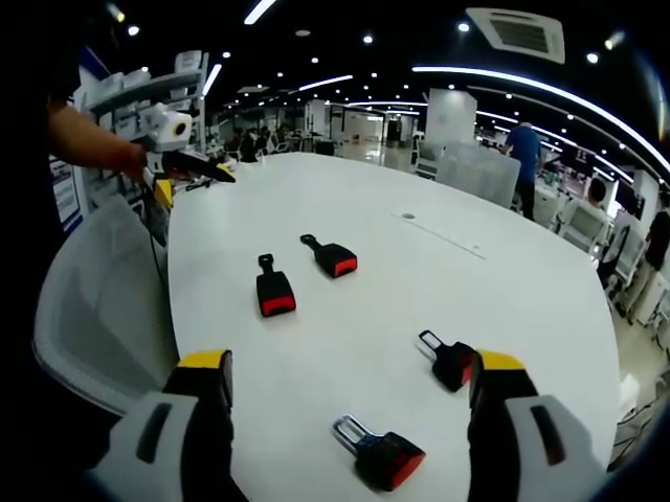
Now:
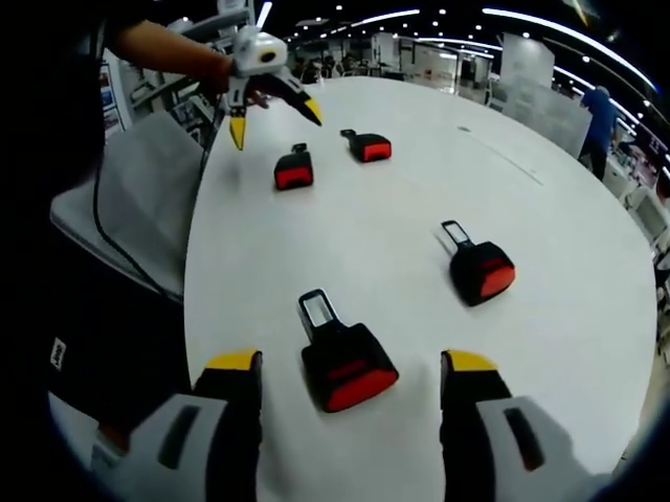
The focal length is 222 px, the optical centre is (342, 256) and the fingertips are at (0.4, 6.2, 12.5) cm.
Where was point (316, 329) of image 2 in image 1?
[357, 445]
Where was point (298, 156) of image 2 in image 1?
[275, 278]
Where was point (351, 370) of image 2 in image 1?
[399, 462]
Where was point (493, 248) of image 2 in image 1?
[463, 347]
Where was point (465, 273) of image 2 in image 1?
[446, 372]
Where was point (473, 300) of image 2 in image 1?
[456, 387]
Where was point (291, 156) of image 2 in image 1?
[267, 278]
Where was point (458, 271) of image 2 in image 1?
[440, 371]
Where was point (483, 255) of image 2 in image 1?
[458, 356]
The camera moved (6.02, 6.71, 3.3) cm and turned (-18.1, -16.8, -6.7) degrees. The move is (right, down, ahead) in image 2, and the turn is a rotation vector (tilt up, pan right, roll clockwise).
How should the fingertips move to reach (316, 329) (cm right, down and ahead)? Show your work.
Match in image 1: (357, 445)
Lens distortion: large, but it mostly cancels out here
Without the rotation = (357, 445) rotated by (18.1, 16.8, 6.7) degrees = (401, 356)
Parallax in x = 401 - 316 = 85 px
Pixels from centre = 401 - 342 = 59 px
Depth = (focal length * move right - pixels from centre * move ahead) / parallax = (222 * 6.02 - 59 * 3.3) / 85 = (1336.44 - 194.7) / 85 = 1141.74 / 85 = 13.4 cm
Right of the camera: about -1.6 cm
Down from the camera: about 4.7 cm
Offset = (right, down, depth) - fingertips = (-1.6, 4.7, 13.4) - (0.4, 6.2, 12.5) = (-2.0, -1.5, 0.9) cm
Between the fingers? maybe
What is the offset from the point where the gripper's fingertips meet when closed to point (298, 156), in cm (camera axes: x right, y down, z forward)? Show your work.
Match in image 1: (275, 278)
Lens distortion: too large to triangulate
Estimated depth: about 28.2 cm
Right of the camera: about -6.1 cm
Down from the camera: about -13.9 cm
Offset = (right, down, depth) - fingertips = (-6.1, -13.9, 28.2) - (0.4, 6.2, 12.5) = (-6.5, -20.1, 15.7) cm
Between the fingers? no
